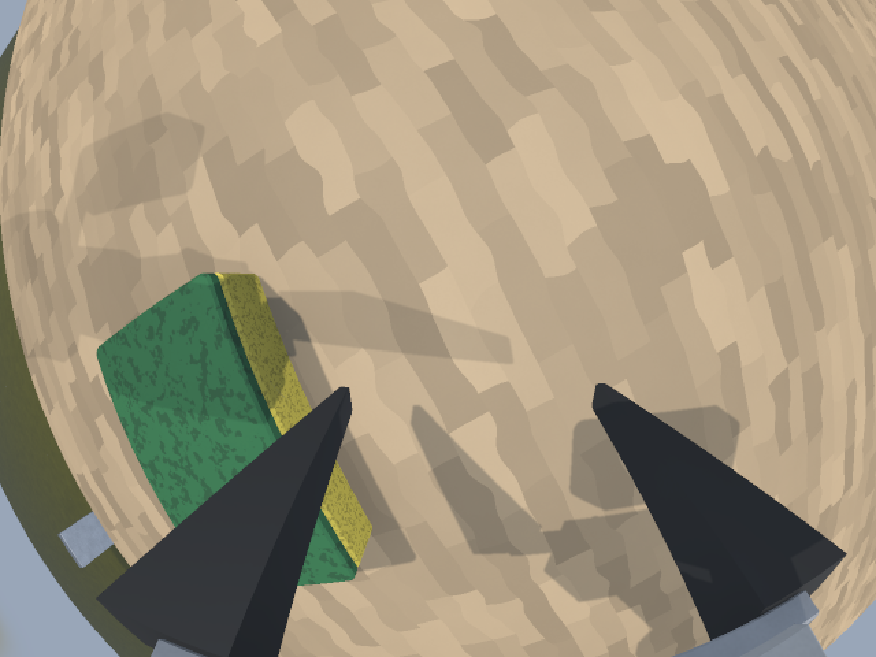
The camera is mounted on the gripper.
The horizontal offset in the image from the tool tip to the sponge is 3 inches left.
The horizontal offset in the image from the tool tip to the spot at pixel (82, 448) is 9 inches left.
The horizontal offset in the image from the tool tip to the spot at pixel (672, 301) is 3 inches right.
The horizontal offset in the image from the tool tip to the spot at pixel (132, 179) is 6 inches left.
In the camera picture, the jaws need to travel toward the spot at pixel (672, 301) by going up.
